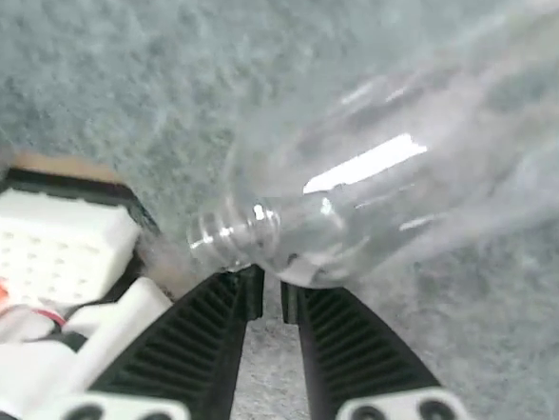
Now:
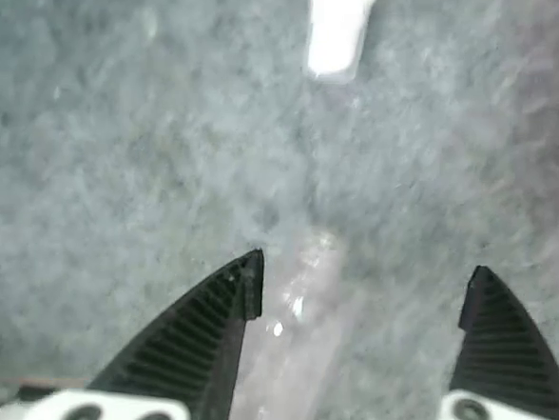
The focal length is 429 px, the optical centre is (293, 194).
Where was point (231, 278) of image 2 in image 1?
on the gripper
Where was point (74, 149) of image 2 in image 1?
out of view
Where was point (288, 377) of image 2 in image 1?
[346, 186]
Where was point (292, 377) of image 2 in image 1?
[352, 187]
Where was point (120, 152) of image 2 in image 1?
out of view
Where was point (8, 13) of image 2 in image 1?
out of view
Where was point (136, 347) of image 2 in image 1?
on the gripper
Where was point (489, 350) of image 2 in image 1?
on the gripper
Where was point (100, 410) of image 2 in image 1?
on the gripper
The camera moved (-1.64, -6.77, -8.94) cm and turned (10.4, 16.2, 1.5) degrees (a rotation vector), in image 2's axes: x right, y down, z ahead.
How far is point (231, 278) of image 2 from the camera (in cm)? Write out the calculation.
Match in image 1: it moves with the camera, so can't triangulate
Depth: about 12.0 cm
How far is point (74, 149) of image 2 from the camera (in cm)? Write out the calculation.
Match in image 1: out of view, so can't triangulate
Depth: about 16.2 cm
